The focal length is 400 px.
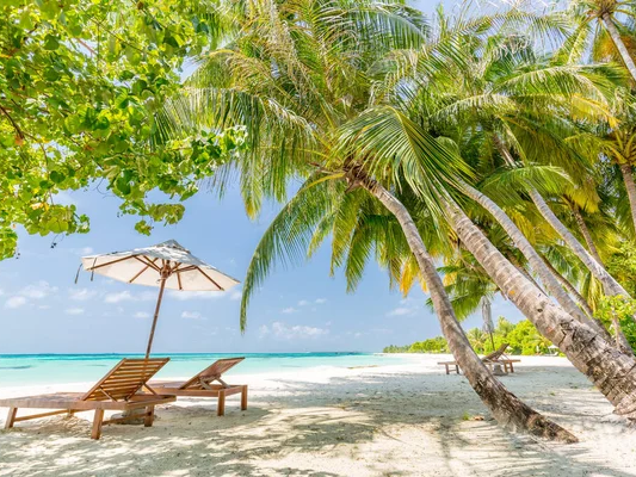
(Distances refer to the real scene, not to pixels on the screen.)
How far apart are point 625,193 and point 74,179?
42.9 ft

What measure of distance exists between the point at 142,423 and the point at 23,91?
436cm

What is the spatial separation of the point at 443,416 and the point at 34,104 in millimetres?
5406

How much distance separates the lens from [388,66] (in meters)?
6.49

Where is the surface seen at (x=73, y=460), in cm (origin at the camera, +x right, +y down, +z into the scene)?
(-209, 190, 351)

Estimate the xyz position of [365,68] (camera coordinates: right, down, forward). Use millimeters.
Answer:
(871, -3088, 7292)

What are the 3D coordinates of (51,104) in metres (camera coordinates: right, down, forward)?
(-1.02, -0.52, 1.58)

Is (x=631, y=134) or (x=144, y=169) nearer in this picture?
(x=144, y=169)

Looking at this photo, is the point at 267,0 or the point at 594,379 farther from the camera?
the point at 267,0

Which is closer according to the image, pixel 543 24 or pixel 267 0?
pixel 267 0

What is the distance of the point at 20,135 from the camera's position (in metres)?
1.91

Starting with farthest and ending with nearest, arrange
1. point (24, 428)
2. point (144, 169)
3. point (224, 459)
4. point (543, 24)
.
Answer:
point (543, 24) > point (24, 428) > point (224, 459) > point (144, 169)

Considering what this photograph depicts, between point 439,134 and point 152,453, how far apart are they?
7.54 meters

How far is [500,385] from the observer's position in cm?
459

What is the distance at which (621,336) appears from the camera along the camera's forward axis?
9553 mm

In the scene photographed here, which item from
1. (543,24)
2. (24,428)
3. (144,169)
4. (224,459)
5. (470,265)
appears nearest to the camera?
(144,169)

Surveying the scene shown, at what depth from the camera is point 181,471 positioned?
319 cm

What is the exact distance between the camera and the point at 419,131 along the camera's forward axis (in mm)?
4536

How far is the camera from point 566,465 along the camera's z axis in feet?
10.4

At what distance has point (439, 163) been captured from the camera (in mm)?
4478

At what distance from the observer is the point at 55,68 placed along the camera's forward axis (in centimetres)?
162

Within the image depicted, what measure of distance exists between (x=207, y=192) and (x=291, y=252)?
223 centimetres

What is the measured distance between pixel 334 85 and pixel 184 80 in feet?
8.88
